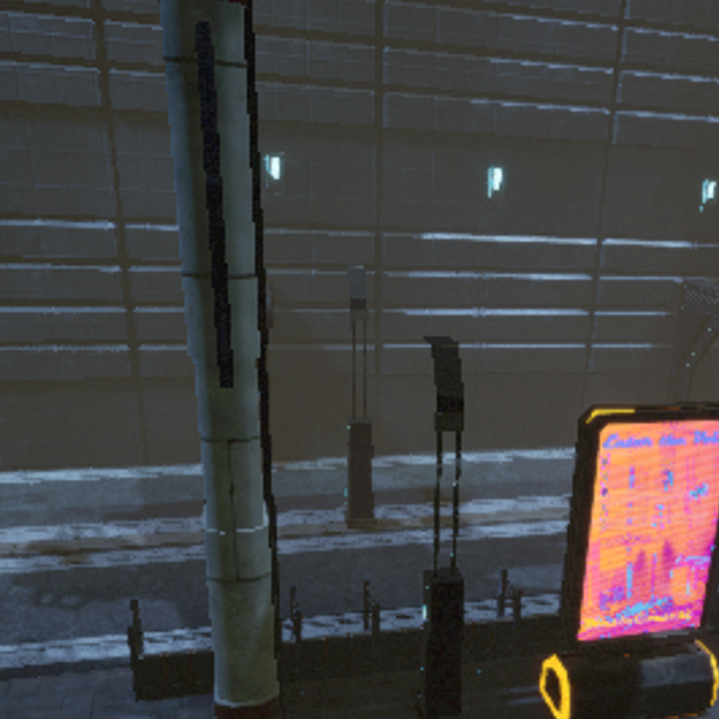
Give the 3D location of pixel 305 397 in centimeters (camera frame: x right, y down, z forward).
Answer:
(-129, 117, 2371)

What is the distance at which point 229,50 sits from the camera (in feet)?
30.9

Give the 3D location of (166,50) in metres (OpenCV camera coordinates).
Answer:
(-1.72, -2.82, 9.44)

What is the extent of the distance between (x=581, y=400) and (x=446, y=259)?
5.89 m

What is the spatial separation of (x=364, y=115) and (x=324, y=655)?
1354 cm

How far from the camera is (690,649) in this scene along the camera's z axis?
12428 mm

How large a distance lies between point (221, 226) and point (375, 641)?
7215 mm

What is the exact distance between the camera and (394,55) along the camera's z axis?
22.1m

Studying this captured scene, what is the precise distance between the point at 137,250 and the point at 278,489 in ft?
20.9

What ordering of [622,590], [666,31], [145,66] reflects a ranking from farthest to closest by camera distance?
[666,31] > [145,66] > [622,590]

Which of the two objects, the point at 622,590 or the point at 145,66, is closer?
the point at 622,590

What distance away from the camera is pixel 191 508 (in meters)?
20.6

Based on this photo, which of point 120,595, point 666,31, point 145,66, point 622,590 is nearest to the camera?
point 622,590

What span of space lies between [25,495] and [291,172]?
9831 mm

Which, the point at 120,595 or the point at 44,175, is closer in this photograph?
the point at 120,595

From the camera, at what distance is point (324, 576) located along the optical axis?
1711 centimetres

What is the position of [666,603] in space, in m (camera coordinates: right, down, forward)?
(5.43, 4.31, 14.26)

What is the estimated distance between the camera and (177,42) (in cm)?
936

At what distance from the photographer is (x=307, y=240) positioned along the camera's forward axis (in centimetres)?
2265

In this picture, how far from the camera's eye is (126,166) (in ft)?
72.1

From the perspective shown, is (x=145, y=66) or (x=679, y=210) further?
(x=679, y=210)

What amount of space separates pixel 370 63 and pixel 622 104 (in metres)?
6.49

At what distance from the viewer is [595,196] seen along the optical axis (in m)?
23.7
